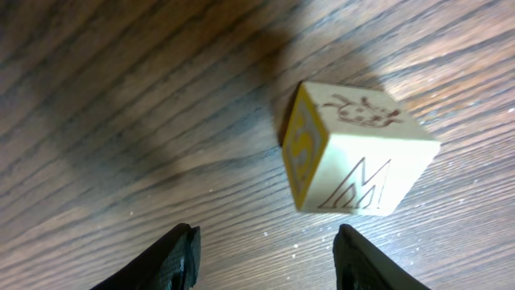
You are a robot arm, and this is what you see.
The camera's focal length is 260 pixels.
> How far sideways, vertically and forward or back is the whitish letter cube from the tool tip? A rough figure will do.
right 3 centimetres; up 4 centimetres; back 1 centimetre
